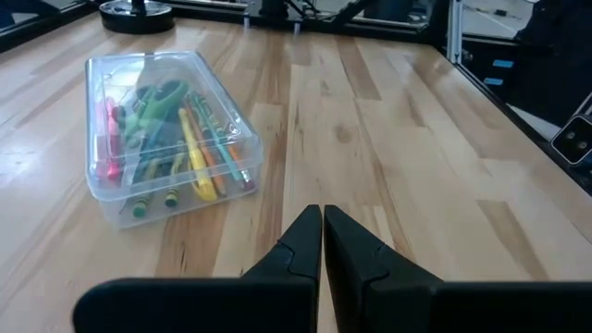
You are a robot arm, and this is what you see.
the box at column 190, row 165 offset from gripper (L/R) - 9cm left
forward gap from the jaw tips along the gripper's axis to the box at column 190, row 165 - 11cm
